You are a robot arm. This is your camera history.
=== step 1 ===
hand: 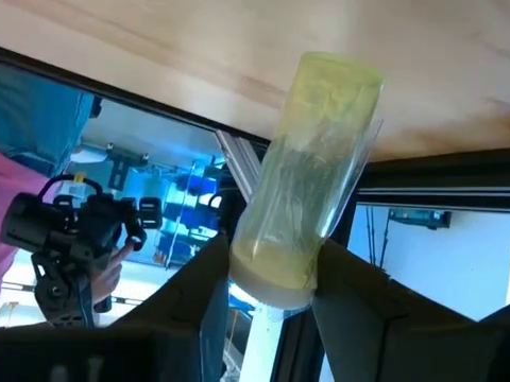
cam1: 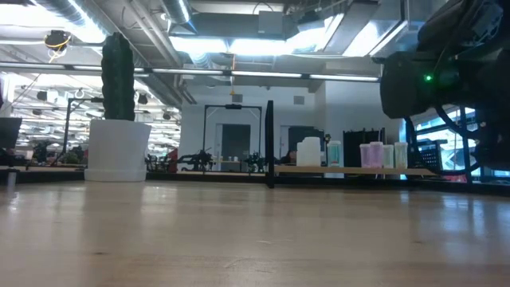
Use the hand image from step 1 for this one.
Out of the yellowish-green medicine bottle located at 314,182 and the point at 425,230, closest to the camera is the yellowish-green medicine bottle located at 314,182.
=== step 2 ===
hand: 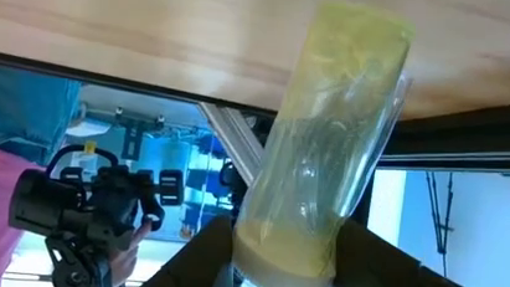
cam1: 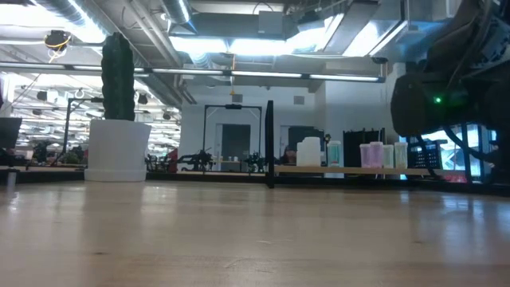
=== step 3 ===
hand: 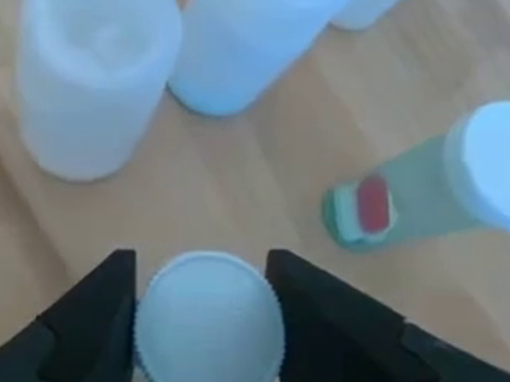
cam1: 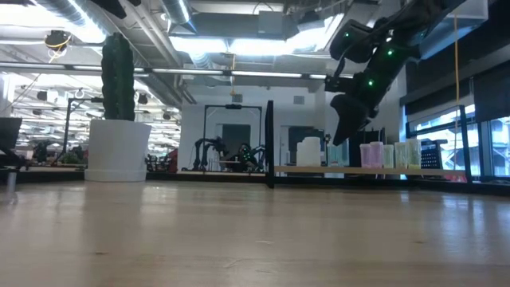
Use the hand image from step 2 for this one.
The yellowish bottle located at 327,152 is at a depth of 4 inches.
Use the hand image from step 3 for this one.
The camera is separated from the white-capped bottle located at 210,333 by 4 inches.
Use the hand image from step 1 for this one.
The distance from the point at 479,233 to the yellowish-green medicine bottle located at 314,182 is 96 inches.
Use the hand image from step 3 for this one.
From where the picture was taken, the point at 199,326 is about 4 inches away.
